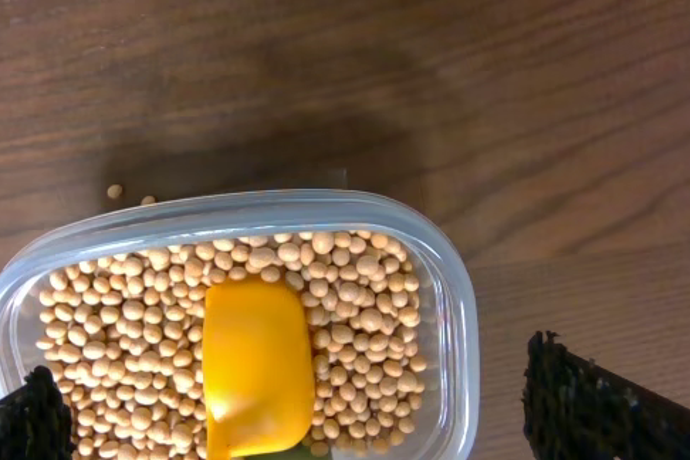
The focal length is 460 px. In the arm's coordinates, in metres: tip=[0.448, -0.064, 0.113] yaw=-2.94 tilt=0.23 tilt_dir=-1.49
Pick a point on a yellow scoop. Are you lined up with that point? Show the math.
Yellow scoop: at (259, 372)
Going straight down, the gripper lands at: (273, 299)
Gap right in the image ≈ -0.005 m
Gap up in the image ≈ -0.023 m
Image right, in the arm's axes = (cos(yaw), sin(yaw)) = (cos(-2.94), sin(-2.94)) = (-0.980, -0.200)
Image up, in the arm's axes = (-sin(yaw), cos(yaw)) = (0.200, -0.980)
Move = gap right * image right + gap up * image up = -0.005 * (-0.980, -0.200) + (-0.023) * (0.200, -0.980) = (0.000, 0.024) m
Goal = tip + move = (0.448, -0.064) + (0.000, 0.024) = (0.448, -0.040) m
Length of the move = sqrt(0.000^2 + 0.024^2) = 0.024 m
Lined up (within 0.02 m)? 0.024 >= 0.02, so no
